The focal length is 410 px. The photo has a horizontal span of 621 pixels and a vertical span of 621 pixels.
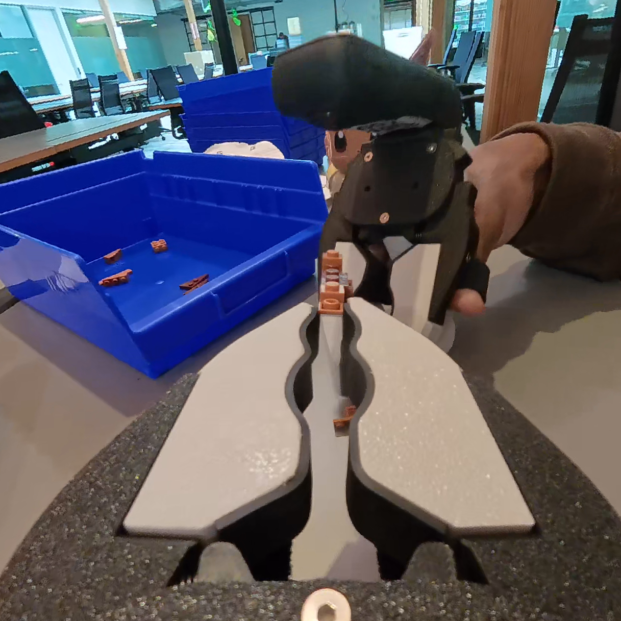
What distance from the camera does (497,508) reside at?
62 mm

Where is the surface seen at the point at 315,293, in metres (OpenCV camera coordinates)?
(0.008, -0.013, 0.378)

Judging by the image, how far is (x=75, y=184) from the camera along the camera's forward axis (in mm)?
486

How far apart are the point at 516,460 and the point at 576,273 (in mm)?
345

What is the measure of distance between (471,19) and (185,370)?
630.4 centimetres

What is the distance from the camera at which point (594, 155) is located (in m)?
0.28

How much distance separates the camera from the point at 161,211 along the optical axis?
0.55 meters

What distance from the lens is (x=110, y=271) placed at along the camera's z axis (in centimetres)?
47.6

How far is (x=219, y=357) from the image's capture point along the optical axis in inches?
3.98

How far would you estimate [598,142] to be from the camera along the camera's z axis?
287 mm

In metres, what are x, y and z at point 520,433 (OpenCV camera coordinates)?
(0.041, 0.024, 0.076)

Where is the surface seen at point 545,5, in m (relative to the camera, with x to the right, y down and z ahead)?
(0.792, -1.002, 1.395)

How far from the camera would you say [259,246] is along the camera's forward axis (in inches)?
17.70

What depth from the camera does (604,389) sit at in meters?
0.23

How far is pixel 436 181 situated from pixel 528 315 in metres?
0.15

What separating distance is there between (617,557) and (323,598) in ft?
0.14
